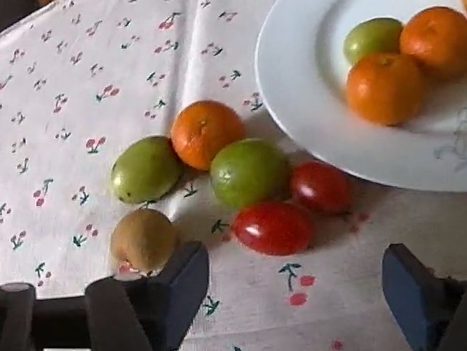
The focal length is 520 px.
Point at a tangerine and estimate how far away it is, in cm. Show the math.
Position in the image: (386, 84)
Edges: (345, 89), (425, 89)
Apparent size = 425 - 345 = 80 px
Physical size ≈ 3.3 cm
Depth = focal length * physical size / apparent size = 520 * 3.3 / 80 = 21.4 cm
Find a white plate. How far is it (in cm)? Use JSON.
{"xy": [459, 146], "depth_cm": 19.2}
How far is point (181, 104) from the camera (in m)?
0.275
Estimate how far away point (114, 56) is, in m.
0.333
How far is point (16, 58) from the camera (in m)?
0.384
